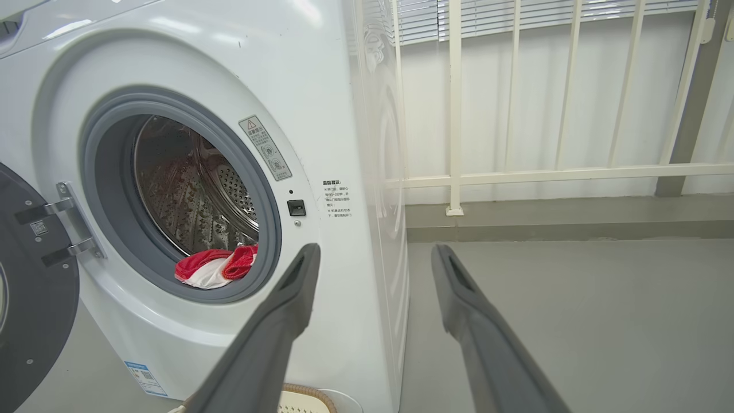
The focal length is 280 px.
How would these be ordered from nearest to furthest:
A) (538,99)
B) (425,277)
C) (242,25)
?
(242,25) → (425,277) → (538,99)

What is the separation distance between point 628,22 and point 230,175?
1.53 metres

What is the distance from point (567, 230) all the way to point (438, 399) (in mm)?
912

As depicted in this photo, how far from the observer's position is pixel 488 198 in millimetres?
1418

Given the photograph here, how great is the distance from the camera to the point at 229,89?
1.080 ft

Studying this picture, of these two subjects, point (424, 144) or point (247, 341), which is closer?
point (247, 341)

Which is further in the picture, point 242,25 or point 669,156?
point 669,156

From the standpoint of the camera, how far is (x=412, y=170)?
139.3cm

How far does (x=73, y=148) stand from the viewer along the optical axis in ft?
1.36

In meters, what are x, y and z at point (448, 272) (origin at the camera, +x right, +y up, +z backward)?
(0.027, -0.015, -0.092)

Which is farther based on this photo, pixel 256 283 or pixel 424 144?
pixel 424 144

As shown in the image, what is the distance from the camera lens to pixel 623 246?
104.3 centimetres

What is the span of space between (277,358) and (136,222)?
0.60m

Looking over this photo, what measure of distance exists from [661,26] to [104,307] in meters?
1.90

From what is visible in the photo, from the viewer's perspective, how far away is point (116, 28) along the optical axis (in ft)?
1.02

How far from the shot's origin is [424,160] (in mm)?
1364

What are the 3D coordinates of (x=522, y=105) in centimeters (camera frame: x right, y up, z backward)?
(67.8, 52.8, -120.9)

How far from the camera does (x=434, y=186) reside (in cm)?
130.8

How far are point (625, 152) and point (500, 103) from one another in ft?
1.85

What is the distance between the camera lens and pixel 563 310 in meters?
0.80

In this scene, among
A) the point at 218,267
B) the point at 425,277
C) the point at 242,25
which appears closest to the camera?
the point at 242,25

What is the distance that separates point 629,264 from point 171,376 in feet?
4.60

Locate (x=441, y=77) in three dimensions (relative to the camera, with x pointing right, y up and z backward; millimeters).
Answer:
(327, 656, -1220)
